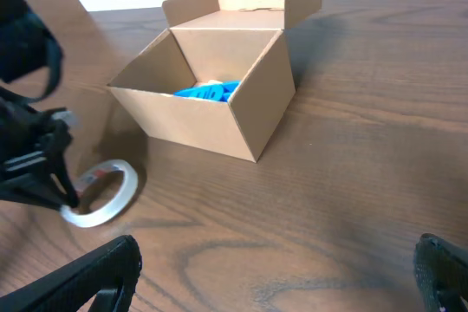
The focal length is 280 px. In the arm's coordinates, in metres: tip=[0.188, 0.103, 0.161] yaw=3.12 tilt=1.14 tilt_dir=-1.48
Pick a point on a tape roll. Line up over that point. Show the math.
Tape roll: pixel (89, 220)
Going straight down, the gripper lands: below the picture
Error right in the picture ≈ -0.263 m
Error up in the picture ≈ 0.116 m
Picture right, in the arm's axes = (cos(yaw), sin(yaw)) = (cos(3.12), sin(3.12)) = (-1.000, 0.022)
Picture up, in the arm's axes = (-sin(yaw), cos(yaw)) = (-0.022, -1.000)
Move = error right × picture right + error up × picture up = -0.263 × (-1.000, 0.022) + 0.116 × (-0.022, -1.000) = (0.260, -0.122) m
Target = tip + move = (0.188, 0.103) + (0.260, -0.122) = (0.448, -0.019) m
Distance to move = √(0.260² + (-0.122)²) = 0.287 m
Already lined up (within 0.02 m)? 0.287 ≥ 0.02, so no
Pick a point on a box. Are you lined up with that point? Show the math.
Box: pixel (222, 43)
Going straight down, the gripper lands: below the picture
Error right in the picture ≈ -0.102 m
Error up in the picture ≈ 0.342 m
Picture right, in the arm's axes = (cos(yaw), sin(yaw)) = (cos(3.12), sin(3.12)) = (-1.000, 0.022)
Picture up, in the arm's axes = (-sin(yaw), cos(yaw)) = (-0.022, -1.000)
Move = error right × picture right + error up × picture up = -0.102 × (-1.000, 0.022) + 0.342 × (-0.022, -1.000) = (0.094, -0.344) m
Target = tip + move = (0.188, 0.103) + (0.094, -0.344) = (0.282, -0.241) m
Distance to move = √(0.094² + (-0.344)²) = 0.357 m
Lined up (within 0.02 m)? 0.357 ≥ 0.02, so no
